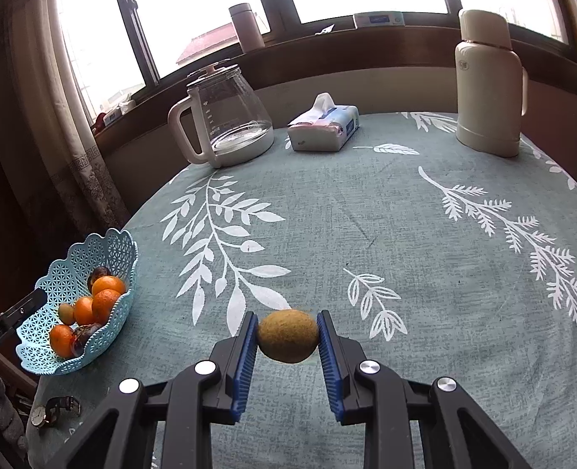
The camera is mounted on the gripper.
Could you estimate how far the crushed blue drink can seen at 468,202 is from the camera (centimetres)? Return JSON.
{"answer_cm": null}
tablecloth visible? Return JSON.
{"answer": true}
Need the farther of point 411,228 and point 355,176 from the camera. Return JSON.
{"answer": "point 355,176"}
how far away is point 352,133 from the camera in this shot
Answer in centimetres. Return JSON.
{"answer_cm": 44.4}
